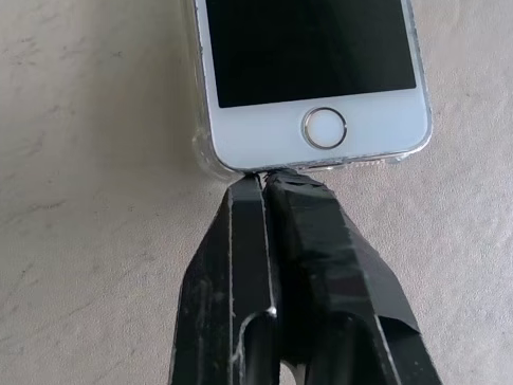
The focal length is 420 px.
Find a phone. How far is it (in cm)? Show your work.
Position in the image: (309, 70)
Opposite edges: (190, 40), (412, 14)
Apparent size = √((412 - 190)² + (40 - 14)²) = 224 px
Actual size ≈ 5.9 cm
Depth = focal length × actual size / apparent size = 420 × 5.9 / 224 = 11.1 cm
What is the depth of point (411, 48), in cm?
10.8
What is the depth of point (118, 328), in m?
0.107
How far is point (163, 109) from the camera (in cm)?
11.3
